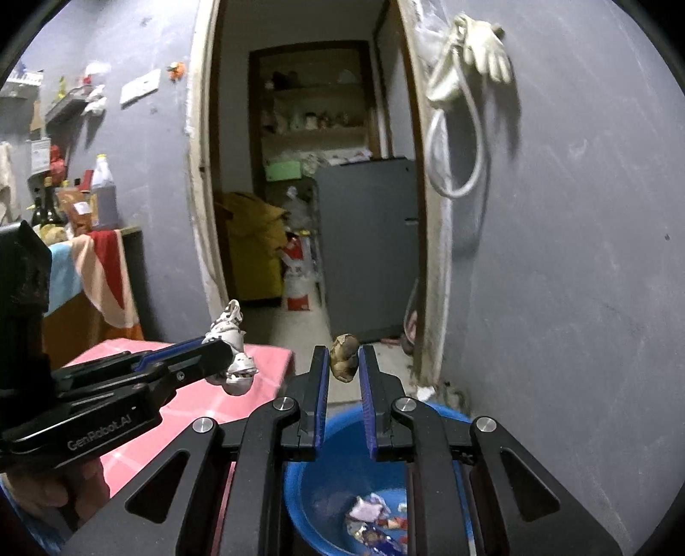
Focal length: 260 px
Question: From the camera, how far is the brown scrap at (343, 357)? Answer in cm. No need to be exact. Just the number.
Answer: 12

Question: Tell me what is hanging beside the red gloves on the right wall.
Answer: The gloves are white; a pale looped hose hangs there.

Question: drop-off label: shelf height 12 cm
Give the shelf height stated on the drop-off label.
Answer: The stated shelf height is 12 cm.

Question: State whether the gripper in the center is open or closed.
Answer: The gripper is nearly closed, with its jaws holding a small brown object.

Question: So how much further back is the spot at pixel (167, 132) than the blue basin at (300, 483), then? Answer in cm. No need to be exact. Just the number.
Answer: 31

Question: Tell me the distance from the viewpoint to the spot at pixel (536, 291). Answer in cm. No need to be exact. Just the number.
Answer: 48

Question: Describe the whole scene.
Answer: A gripper holds a small brown object near a blue basin with some scraps inside, while a second gripper on the left holds a crumpled silvery-white item. Behind them are a table with a pink cover, gray walls and an open doorway. Through the doorway are a gray cabinet-like object and shelves filled with various things.

